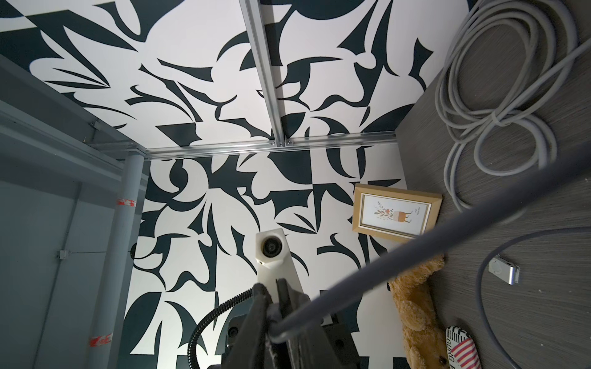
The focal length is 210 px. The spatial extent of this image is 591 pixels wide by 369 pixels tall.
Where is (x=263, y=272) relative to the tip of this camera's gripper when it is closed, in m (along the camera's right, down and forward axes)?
(-0.021, 0.026, 0.102)

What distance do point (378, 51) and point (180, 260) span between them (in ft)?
2.592

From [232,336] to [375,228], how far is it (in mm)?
508

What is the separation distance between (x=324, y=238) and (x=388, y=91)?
0.446 m

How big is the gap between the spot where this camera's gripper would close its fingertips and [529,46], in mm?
443

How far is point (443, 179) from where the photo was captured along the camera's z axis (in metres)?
0.453

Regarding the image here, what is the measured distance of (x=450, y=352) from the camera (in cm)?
43.4

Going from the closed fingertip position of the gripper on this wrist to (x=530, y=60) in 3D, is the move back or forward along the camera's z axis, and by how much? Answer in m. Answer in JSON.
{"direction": "forward", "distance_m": 0.180}

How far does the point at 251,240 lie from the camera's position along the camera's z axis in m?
0.699

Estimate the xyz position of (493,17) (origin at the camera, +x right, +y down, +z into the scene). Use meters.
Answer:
(0.328, -0.247, 0.324)

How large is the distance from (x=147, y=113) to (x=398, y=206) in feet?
2.442

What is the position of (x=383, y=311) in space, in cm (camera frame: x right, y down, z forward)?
(29.7, 35.0, 61.7)

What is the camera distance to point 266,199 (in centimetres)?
73.5

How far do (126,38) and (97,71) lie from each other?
137mm

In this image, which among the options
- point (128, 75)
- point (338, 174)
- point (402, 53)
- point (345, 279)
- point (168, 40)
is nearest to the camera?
point (345, 279)

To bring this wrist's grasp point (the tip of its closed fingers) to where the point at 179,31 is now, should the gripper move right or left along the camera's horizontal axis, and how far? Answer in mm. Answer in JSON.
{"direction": "left", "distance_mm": 201}

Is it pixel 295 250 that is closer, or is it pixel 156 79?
pixel 156 79

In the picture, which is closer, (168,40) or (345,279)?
(345,279)

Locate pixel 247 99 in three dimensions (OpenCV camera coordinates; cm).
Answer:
(-10.2, -22.4, 57.0)

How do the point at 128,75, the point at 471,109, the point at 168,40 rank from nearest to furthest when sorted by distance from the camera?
the point at 471,109, the point at 168,40, the point at 128,75

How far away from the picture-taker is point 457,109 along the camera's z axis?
39.2 centimetres

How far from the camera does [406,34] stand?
41.5 centimetres

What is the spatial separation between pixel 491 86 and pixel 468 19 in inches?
5.18

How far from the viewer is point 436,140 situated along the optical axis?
0.486 m

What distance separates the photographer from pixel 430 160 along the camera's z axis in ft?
1.679

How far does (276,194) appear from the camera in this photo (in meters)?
0.739

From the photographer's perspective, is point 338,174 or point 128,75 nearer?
point 128,75
